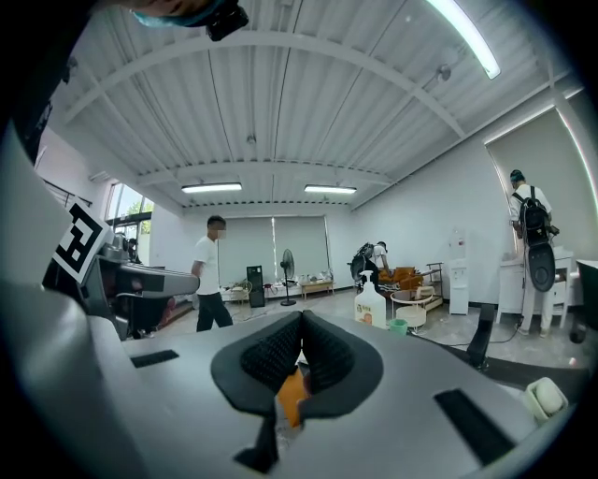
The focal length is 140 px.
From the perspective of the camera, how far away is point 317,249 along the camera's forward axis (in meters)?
5.062

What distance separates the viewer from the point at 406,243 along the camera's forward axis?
121.61 inches

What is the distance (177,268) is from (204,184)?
10.364ft

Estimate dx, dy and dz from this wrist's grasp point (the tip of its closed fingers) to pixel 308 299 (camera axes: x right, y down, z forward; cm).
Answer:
(23.3, 173.6, 403.9)

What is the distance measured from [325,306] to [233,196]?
404.2 centimetres

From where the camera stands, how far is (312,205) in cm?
507.5

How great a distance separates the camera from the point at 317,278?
483.5 cm

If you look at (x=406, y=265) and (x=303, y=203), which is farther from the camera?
(x=303, y=203)

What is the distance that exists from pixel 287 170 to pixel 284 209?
2.243m

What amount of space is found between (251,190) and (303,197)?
164.8 cm

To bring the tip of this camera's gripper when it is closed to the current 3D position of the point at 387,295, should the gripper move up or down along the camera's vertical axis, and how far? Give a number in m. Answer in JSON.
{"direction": "down", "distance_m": 1.234}

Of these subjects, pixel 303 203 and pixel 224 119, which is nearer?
pixel 224 119

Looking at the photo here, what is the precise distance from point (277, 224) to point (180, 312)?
390.2 centimetres

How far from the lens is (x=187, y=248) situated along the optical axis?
3902 millimetres

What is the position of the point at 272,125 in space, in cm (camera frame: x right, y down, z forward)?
(-43.0, -171.0, 173.0)

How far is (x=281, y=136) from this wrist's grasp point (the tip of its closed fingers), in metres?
2.554

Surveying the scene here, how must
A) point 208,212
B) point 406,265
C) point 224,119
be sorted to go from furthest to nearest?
point 208,212 > point 406,265 > point 224,119

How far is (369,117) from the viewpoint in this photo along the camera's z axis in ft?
5.201

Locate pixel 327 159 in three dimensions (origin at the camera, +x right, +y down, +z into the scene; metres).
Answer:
(0.533, -1.676, 2.634)

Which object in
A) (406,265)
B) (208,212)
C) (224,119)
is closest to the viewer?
(224,119)

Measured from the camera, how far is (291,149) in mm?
2273

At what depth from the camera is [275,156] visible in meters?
2.436

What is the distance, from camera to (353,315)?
102.11 inches

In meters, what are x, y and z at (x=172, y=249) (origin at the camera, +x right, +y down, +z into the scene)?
(-4.303, 0.263, 3.750)

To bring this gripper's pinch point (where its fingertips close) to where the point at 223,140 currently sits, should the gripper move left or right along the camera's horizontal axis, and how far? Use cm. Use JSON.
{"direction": "left", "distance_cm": 126.0}

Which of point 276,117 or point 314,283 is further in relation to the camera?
point 314,283

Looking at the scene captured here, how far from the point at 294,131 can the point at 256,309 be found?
406.5 centimetres
